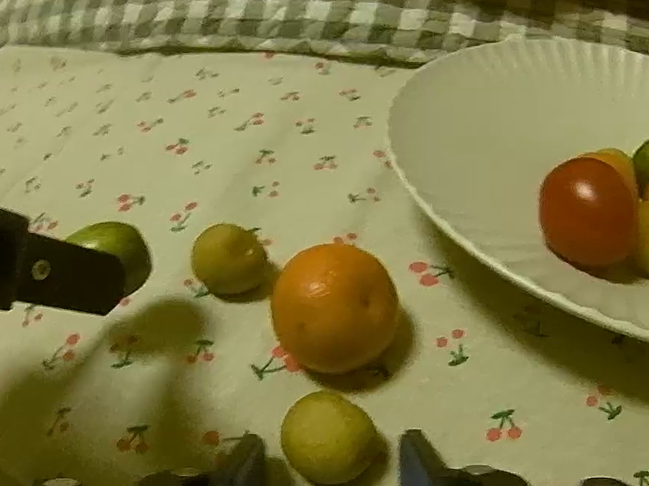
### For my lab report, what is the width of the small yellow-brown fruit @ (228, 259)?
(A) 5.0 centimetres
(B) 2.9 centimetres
B

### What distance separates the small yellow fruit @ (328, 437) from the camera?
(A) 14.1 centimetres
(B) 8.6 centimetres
A

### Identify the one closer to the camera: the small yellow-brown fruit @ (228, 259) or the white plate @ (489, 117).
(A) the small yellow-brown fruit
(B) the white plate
A

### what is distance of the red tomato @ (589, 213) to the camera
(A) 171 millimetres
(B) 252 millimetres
A

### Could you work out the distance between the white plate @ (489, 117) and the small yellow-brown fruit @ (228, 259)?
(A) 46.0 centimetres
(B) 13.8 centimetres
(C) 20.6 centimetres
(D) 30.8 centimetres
B

